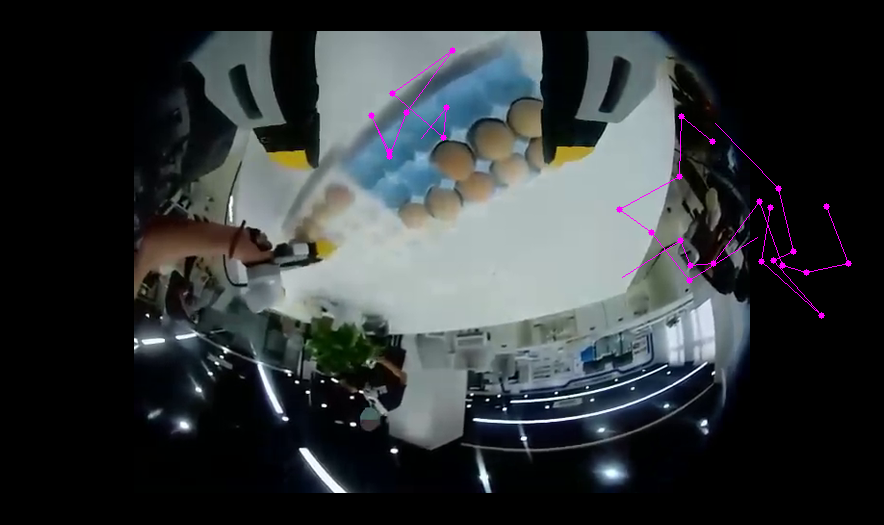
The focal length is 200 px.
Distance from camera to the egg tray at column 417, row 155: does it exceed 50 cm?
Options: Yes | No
No
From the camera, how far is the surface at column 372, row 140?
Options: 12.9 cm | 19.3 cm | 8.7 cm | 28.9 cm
19.3 cm
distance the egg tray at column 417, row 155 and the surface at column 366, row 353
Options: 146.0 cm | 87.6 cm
87.6 cm
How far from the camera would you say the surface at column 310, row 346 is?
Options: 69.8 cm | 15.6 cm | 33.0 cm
69.8 cm
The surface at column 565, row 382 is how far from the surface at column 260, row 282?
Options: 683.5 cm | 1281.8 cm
683.5 cm
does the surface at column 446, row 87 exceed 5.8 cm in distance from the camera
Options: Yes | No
Yes
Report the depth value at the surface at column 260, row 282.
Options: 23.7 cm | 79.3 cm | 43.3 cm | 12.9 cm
23.7 cm
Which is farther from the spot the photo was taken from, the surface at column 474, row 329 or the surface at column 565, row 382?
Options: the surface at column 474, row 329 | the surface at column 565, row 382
the surface at column 565, row 382
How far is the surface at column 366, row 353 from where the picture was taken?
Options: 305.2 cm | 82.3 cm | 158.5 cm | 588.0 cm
82.3 cm
